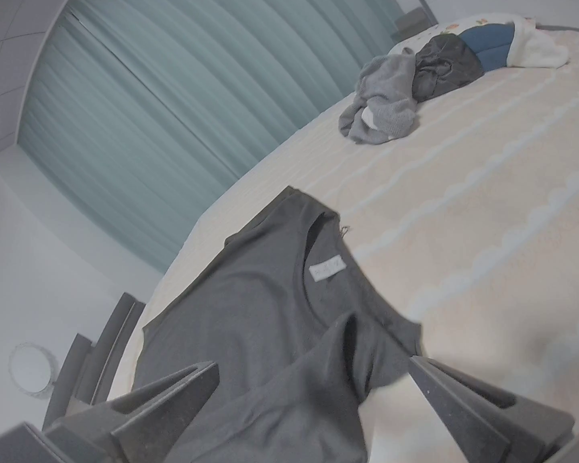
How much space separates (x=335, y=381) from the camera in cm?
11.2

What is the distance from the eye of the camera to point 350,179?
30.7 cm

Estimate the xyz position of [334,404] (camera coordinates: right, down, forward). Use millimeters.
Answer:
(27, 109, 104)

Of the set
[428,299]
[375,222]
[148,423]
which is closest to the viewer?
[148,423]

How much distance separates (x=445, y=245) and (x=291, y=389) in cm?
16.3

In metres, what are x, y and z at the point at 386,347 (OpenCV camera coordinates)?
(0.064, 0.075, 0.114)

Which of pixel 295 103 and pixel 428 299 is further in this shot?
pixel 295 103

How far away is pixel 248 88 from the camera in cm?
130.4

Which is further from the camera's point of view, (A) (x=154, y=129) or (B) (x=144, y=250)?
(B) (x=144, y=250)

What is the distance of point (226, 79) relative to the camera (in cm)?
127.1

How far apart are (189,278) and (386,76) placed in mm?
667

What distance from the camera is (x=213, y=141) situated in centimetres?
152.9

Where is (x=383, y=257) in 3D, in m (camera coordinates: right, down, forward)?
(0.083, 0.021, 0.171)

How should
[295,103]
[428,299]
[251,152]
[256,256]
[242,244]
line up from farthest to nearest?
[251,152] > [295,103] > [242,244] > [256,256] > [428,299]

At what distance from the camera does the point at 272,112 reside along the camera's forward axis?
138.9cm

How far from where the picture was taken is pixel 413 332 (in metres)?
0.107

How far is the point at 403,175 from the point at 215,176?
5.564 feet

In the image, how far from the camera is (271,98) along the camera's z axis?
133.5 cm

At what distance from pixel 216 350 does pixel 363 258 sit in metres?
0.212

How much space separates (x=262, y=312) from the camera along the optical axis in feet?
0.734

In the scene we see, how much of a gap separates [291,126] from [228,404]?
5.166 feet

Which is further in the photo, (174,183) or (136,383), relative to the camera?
(174,183)

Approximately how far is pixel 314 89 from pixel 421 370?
1.599 meters
